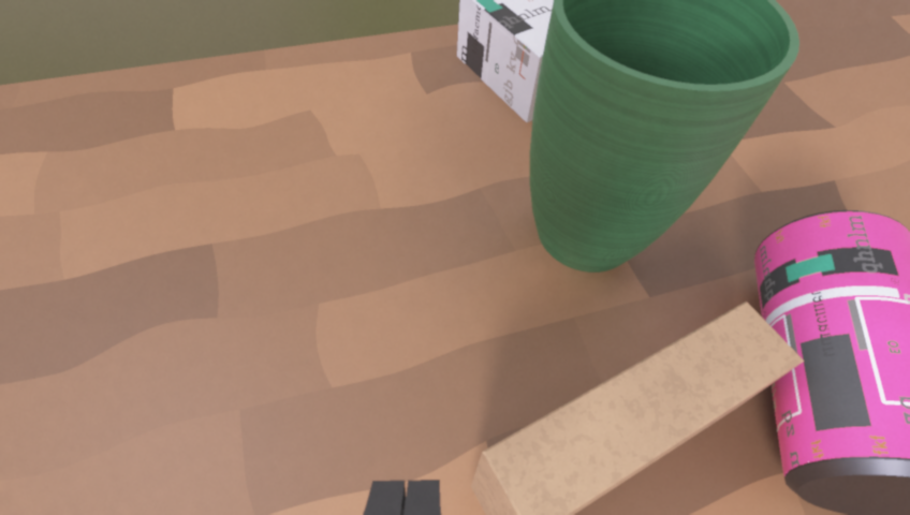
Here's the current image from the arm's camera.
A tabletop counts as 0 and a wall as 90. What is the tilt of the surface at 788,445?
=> 82 deg
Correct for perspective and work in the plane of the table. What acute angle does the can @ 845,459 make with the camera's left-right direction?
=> 78 deg
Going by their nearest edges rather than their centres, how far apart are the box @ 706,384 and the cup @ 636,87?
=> 5 cm
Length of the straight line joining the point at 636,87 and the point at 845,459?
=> 15 cm
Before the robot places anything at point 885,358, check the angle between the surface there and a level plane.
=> 22 deg
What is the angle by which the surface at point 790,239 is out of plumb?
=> 28 deg
